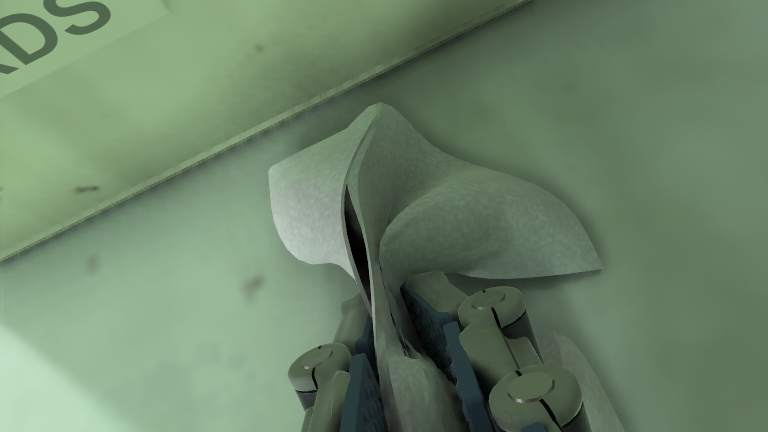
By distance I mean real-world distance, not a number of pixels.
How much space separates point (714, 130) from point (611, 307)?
78 millimetres

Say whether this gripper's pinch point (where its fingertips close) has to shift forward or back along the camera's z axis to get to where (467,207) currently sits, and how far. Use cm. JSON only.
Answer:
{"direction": "forward", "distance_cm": 2.2}

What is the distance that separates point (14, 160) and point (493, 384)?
20.1cm

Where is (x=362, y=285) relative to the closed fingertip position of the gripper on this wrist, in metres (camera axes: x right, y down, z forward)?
(-0.014, -0.016, -0.003)

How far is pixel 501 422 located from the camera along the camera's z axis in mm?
105

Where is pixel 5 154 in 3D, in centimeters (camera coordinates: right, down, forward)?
(-13.9, -2.3, 22.7)

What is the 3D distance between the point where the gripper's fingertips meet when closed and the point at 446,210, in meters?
0.042

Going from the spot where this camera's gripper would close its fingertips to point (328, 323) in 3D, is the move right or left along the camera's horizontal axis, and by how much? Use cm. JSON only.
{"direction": "left", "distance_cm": 2.9}

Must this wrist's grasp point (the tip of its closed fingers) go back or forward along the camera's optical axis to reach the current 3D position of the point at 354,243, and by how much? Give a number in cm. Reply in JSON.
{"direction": "forward", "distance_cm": 2.2}

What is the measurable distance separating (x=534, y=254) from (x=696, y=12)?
5.04 inches

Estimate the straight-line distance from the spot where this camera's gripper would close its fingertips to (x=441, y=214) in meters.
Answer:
0.040

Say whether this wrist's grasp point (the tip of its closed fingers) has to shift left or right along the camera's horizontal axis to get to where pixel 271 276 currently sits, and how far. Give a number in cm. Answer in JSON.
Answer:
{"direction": "left", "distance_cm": 5.3}

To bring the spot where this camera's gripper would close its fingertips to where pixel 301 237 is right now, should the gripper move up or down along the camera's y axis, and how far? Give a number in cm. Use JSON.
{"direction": "up", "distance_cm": 2.8}

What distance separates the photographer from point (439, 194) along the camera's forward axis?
0.191 m

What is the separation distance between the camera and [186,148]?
26.2 cm

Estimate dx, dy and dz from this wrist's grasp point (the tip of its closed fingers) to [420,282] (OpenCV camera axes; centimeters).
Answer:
(0.2, -1.6, 0.4)

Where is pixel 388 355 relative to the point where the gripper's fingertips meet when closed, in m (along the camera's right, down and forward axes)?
(-0.007, -0.002, -0.023)

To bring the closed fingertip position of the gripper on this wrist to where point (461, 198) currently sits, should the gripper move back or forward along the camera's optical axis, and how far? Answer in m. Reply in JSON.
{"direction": "forward", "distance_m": 0.023}

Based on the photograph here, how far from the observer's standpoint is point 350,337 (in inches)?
6.13

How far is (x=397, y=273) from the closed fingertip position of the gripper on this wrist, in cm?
2.1
